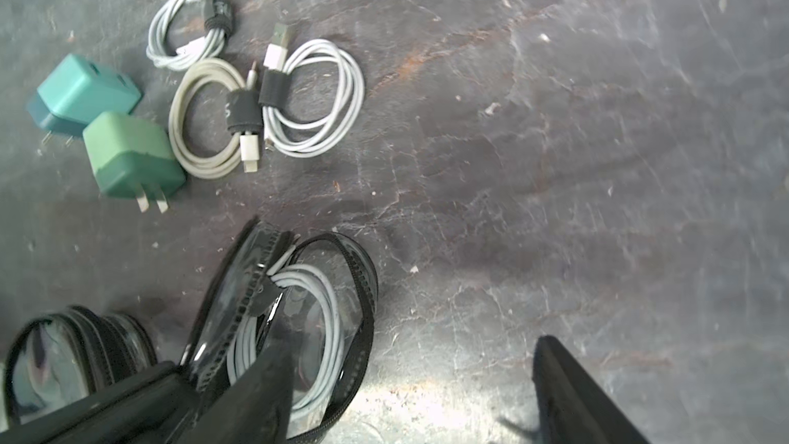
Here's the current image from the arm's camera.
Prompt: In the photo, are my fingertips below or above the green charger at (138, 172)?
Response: Below

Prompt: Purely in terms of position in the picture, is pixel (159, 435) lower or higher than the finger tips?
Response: Lower

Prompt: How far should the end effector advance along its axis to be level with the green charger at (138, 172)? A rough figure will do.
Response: Approximately 121 millimeters

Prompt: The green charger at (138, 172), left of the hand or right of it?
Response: Left

